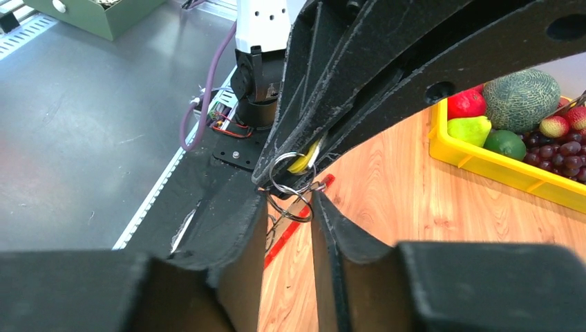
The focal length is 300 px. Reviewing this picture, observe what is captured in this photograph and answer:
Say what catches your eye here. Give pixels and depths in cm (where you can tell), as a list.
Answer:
- red keyring (302, 213)
- tray (484, 162): 49.0 cm
- thin wire ring (290, 198)

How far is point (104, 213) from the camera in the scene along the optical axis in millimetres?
369

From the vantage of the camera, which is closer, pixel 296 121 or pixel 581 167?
pixel 296 121

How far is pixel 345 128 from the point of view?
10.7cm

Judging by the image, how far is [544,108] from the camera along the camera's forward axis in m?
0.503

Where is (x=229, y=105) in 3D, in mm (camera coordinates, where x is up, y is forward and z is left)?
(101, 510, 103)

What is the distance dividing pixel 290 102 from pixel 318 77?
23mm

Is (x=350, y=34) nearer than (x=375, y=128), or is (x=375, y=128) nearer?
(x=350, y=34)

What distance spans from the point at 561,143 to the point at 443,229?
26.7 cm

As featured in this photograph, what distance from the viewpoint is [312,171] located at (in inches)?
4.75

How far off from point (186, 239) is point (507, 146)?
50.7 centimetres

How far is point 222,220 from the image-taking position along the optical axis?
39.4 cm

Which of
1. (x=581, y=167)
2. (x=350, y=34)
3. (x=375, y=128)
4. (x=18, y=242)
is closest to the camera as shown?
(x=350, y=34)

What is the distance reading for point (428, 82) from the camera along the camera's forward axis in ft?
0.298

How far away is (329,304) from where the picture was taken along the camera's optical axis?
7.4 centimetres

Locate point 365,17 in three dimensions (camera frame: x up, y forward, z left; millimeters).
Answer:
(40, 80, -20)

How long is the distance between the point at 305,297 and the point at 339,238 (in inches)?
12.05

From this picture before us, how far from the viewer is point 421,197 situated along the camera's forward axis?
0.474 meters
